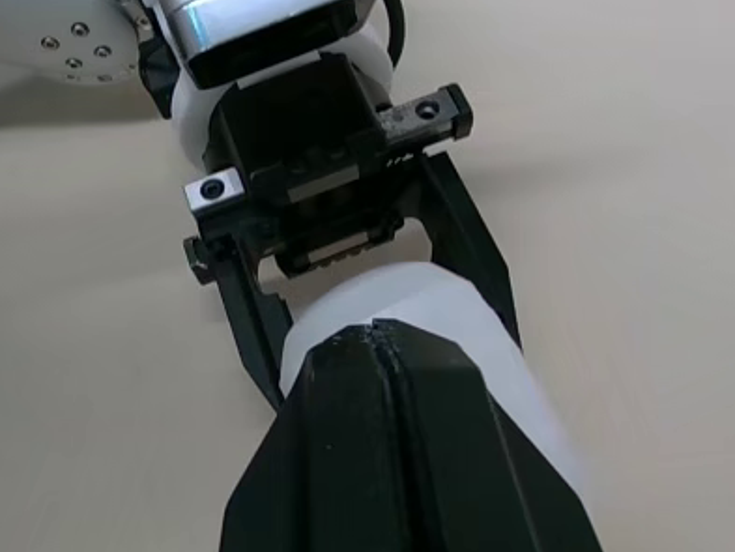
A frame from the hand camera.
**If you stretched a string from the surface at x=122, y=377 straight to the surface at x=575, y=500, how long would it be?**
6.9 in.

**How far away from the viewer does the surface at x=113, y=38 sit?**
9.1 in.

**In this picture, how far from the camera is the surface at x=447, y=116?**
7.0 in.

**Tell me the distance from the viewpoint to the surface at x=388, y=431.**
2.7 in.

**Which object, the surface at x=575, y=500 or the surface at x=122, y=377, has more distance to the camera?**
The surface at x=122, y=377.

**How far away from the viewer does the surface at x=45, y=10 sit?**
8.7 in.

